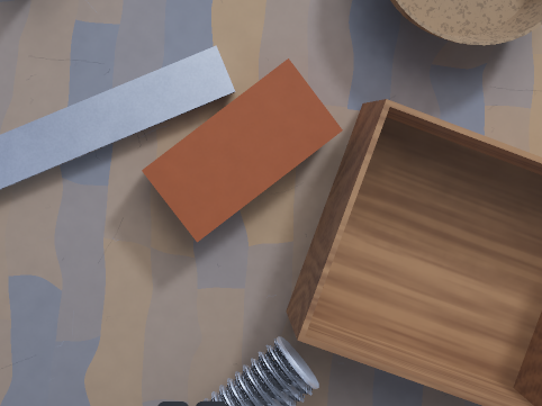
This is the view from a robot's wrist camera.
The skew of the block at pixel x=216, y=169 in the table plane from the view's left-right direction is 37 deg.
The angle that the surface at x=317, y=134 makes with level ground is 0 deg.
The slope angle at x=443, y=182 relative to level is 0 deg.
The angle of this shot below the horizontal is 82 deg.
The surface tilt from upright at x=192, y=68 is 90 deg.
